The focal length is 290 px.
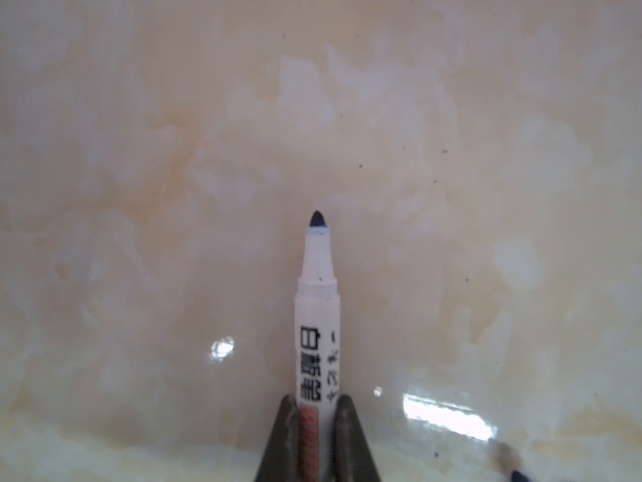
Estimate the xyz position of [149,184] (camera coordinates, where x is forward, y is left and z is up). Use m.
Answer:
(0.090, 0.053, 0.016)

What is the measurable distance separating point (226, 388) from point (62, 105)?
0.097 m

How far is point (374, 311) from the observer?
0.093 metres

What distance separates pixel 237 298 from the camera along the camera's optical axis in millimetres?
93

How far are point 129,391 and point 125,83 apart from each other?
0.092m

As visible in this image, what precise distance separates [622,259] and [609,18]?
65 millimetres

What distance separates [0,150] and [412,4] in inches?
5.15

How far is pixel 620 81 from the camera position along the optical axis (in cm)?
8.7

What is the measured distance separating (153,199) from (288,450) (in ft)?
0.251

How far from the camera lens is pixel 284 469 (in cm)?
6.4

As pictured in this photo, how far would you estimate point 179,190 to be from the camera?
0.090 metres

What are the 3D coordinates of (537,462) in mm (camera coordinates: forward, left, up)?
(97, -72, -68)

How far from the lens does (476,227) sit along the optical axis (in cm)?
9.0

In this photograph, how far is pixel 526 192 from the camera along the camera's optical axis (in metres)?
0.089

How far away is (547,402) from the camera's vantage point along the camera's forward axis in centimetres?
9.5

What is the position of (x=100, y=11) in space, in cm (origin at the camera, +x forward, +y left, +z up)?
(8.5, 6.5, 6.3)

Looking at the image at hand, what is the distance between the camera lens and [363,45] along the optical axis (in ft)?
0.281

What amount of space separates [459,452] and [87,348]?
0.127 meters
